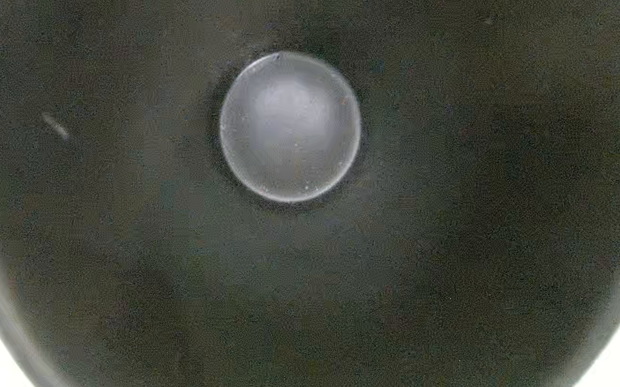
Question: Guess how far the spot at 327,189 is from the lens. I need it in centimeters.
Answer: 13.4 centimeters from the camera.

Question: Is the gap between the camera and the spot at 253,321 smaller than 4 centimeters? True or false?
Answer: False.

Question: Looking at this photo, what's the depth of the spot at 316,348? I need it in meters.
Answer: It's roughly 0.075 meters from the lens.

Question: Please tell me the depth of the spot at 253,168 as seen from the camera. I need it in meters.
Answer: That's 0.129 meters.

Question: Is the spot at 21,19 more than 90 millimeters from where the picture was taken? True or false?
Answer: False.

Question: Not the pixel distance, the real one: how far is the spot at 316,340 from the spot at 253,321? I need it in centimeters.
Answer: Estimated: 1.5 centimeters.

